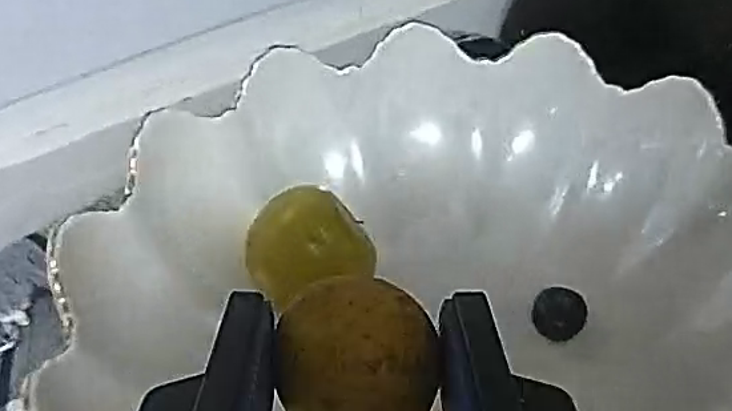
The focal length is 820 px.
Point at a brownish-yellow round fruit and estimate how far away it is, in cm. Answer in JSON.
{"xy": [357, 365], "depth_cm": 11.0}
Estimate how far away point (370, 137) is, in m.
0.35
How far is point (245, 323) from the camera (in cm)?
11.0
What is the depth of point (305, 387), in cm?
11.1
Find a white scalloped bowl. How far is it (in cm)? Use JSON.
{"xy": [699, 162], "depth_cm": 31.6}
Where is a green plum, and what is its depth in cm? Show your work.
Location: (306, 238)
Edges: (244, 266), (356, 220)
Size in the image = √((356 - 244)² + (266 - 220)²) = 121 px
Physical size ≈ 4.4 cm
Depth = focal length × physical size / size in the image = 820 × 4.4 / 121 = 29.8 cm
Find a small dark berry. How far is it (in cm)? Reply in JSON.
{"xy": [559, 310], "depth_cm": 29.7}
